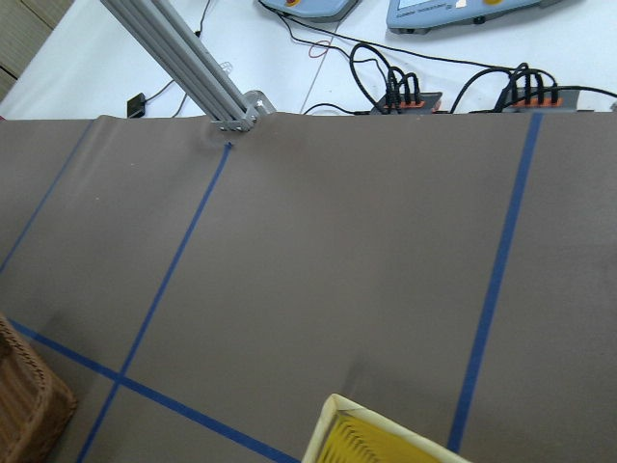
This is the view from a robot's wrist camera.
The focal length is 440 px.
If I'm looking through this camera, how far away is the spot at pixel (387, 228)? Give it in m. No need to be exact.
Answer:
Roughly 0.49 meters
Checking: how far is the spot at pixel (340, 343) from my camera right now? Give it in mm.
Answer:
Roughly 448 millimeters
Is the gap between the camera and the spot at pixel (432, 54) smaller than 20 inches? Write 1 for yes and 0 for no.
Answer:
0
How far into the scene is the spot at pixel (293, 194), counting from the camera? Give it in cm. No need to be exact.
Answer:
Roughly 57 centimeters
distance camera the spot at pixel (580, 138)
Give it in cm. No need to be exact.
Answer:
Roughly 44 centimeters
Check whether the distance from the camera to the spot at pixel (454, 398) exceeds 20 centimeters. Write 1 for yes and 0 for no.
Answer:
1
